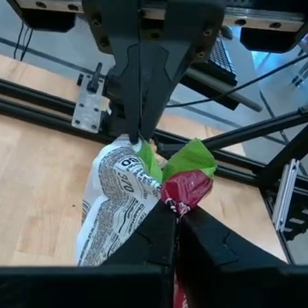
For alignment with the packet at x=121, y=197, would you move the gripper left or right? left
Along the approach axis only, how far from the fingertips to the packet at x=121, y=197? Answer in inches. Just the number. 0.7
